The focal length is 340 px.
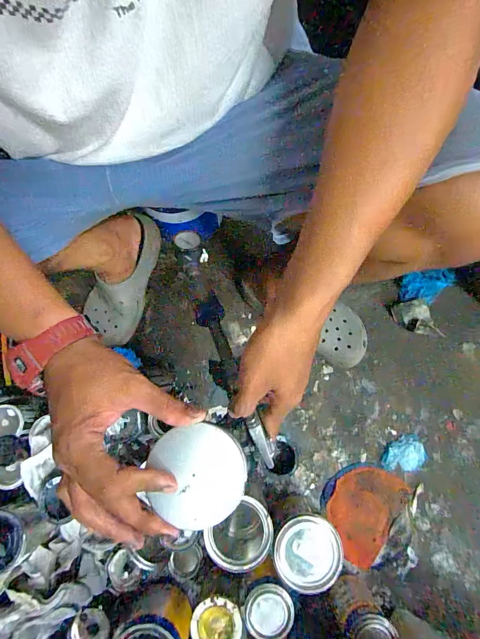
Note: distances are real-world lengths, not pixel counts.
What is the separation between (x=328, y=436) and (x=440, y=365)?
0.894ft

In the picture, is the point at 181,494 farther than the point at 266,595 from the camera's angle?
No

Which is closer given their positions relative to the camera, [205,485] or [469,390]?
[205,485]

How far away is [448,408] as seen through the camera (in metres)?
0.678

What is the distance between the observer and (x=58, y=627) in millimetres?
543

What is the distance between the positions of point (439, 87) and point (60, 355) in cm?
33.8

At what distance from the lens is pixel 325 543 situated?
50.7 cm

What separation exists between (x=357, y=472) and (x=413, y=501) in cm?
11.2

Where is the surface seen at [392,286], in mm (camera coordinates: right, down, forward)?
(322, -68, 716)

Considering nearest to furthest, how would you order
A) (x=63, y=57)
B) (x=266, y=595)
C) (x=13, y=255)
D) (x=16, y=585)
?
1. (x=63, y=57)
2. (x=13, y=255)
3. (x=266, y=595)
4. (x=16, y=585)

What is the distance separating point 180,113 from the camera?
11.27 inches

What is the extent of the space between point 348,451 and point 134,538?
50.6 centimetres

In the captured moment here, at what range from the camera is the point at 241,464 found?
0.895ft

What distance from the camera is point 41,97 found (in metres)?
0.238

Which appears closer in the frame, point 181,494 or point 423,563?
point 181,494

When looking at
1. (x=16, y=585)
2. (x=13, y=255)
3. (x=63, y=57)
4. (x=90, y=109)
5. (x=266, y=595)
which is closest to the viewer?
(x=63, y=57)

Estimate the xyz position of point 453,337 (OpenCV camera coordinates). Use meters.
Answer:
(0.436, 0.037, 0.695)

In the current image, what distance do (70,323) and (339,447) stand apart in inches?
22.28

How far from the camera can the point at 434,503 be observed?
2.091 feet

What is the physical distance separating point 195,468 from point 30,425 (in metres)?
0.525

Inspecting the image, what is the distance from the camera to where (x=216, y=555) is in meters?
0.518

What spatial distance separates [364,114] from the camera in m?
0.246

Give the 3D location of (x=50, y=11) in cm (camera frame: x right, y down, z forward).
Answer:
(-10.8, -17.6, 19.4)
